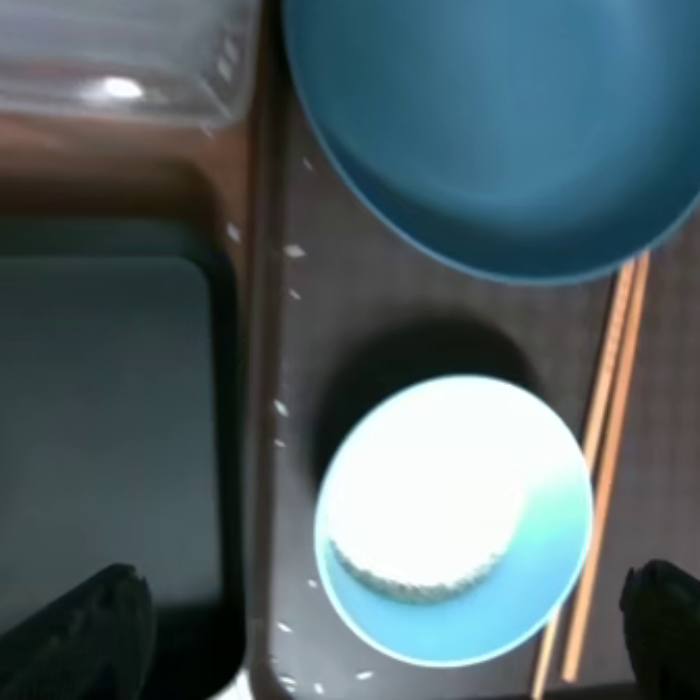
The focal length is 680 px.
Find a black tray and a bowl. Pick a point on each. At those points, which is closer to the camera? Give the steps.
Black tray: pixel (15, 339), depth ~ 26.9 cm
Bowl: pixel (464, 424), depth ~ 30.6 cm
Depths: 26.9 < 30.6
Answer: black tray
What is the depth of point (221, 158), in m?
0.287
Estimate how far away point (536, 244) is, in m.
0.305
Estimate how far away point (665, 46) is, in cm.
31.2
